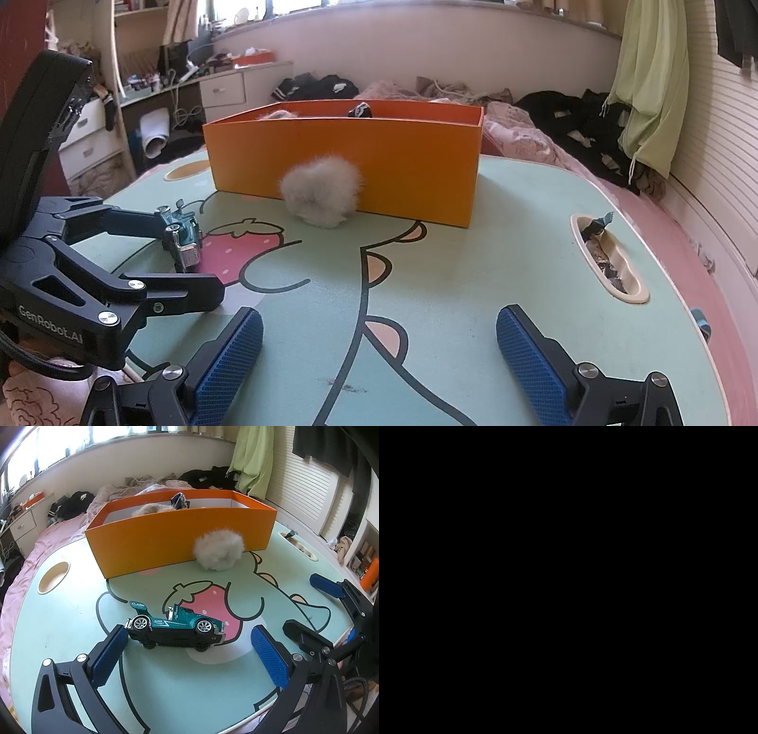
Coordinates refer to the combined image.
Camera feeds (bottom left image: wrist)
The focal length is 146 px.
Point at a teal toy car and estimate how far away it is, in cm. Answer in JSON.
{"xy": [175, 630], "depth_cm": 9.4}
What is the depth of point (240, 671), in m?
0.095
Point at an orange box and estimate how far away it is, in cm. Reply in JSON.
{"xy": [166, 538], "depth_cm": 14.5}
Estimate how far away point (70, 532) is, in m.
0.613
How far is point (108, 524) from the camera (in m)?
0.113
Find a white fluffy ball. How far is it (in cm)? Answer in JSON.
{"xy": [219, 549], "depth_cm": 14.9}
